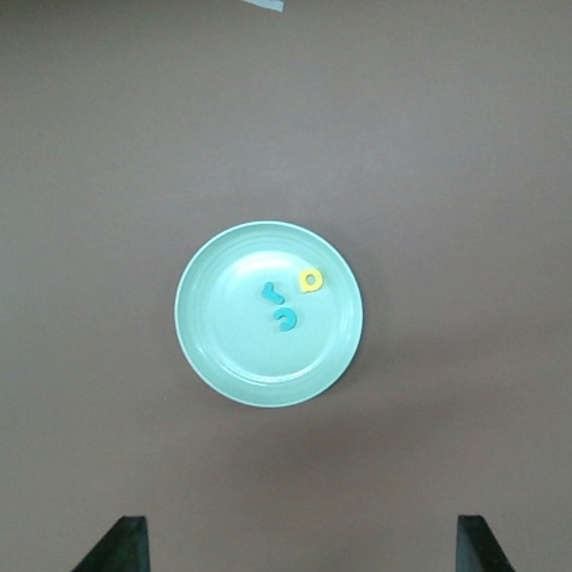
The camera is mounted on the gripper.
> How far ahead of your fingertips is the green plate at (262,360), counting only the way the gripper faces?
Close to 16.1 in.
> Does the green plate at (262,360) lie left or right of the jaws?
Easy: left.
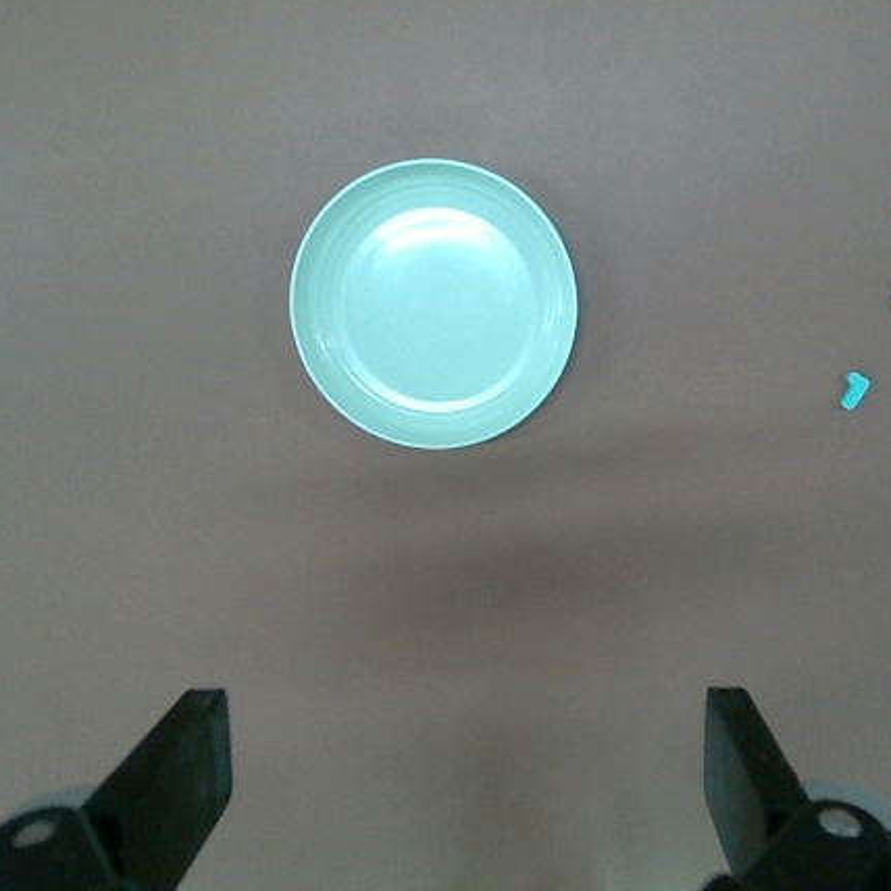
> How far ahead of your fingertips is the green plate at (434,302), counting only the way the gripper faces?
Close to 16.3 in.
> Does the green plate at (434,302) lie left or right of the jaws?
Easy: left.
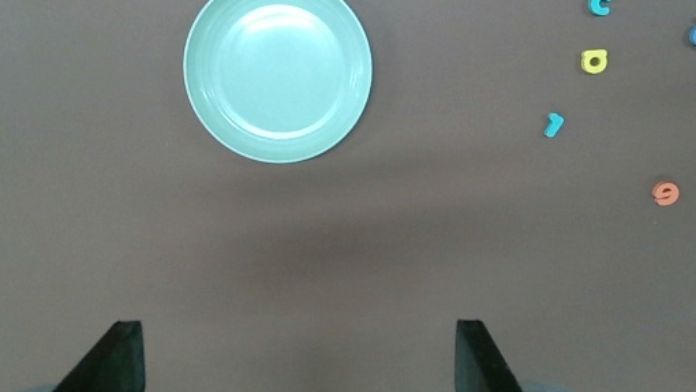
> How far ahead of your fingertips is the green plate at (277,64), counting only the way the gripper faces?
Close to 16.3 in.
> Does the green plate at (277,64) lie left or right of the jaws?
Easy: left.
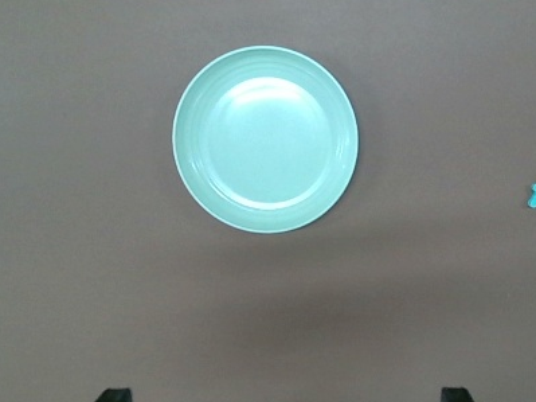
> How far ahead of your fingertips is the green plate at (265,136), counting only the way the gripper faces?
Close to 16.3 in.
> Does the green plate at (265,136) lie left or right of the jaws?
Easy: left.
